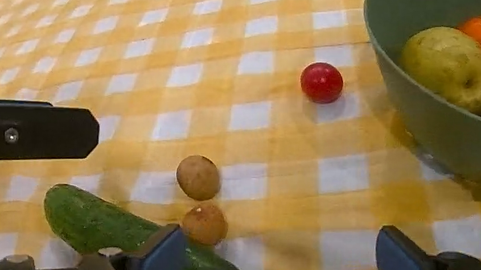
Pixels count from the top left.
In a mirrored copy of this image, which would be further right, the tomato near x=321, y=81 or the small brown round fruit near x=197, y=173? the small brown round fruit
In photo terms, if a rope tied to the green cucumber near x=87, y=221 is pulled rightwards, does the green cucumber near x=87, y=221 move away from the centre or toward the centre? toward the centre
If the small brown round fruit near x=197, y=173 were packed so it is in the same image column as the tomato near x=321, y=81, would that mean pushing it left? no
